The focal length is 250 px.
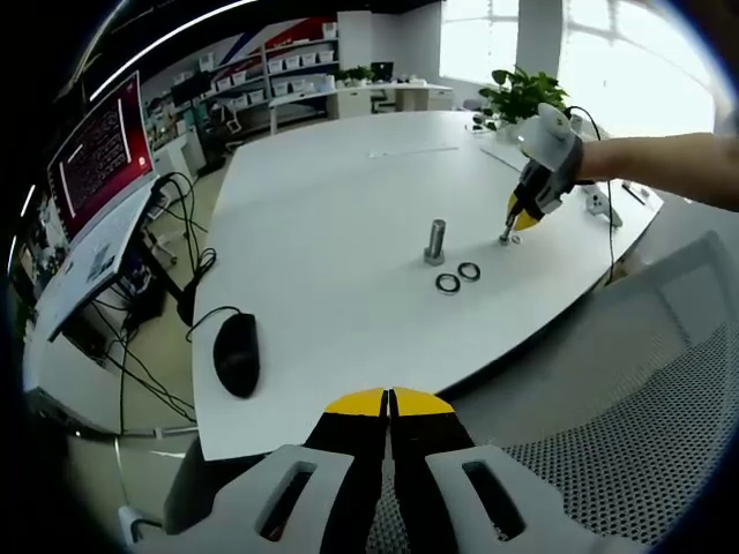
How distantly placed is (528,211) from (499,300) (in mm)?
142

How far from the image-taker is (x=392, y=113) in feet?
3.428

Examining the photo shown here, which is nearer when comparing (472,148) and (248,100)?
(472,148)

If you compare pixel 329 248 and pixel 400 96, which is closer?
pixel 329 248

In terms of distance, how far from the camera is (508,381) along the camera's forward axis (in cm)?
25.5

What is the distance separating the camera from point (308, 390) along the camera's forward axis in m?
0.250

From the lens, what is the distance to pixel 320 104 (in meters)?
3.572

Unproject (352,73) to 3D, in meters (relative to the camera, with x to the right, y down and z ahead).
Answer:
(-0.430, -2.893, 2.490)

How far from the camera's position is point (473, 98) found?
8.846ft

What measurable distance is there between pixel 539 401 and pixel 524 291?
16.4 centimetres

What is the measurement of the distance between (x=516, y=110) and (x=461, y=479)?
1.122 m

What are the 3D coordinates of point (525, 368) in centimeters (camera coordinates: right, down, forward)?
(18.4, 11.5, 26.2)

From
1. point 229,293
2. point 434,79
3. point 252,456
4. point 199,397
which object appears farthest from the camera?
point 434,79

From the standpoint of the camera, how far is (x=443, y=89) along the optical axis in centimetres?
268.6

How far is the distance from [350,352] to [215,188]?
10.794 ft

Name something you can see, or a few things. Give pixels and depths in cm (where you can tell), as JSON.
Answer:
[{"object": "mesh chair", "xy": [648, 439]}, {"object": "stud", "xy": [435, 240], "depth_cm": 33.9}, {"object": "black mouse", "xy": [238, 352], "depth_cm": 24.9}, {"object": "plant", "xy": [522, 92], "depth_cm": 64.0}, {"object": "monitor", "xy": [102, 157]}]

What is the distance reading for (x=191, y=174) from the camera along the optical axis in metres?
2.669

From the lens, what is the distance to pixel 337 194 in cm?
50.0
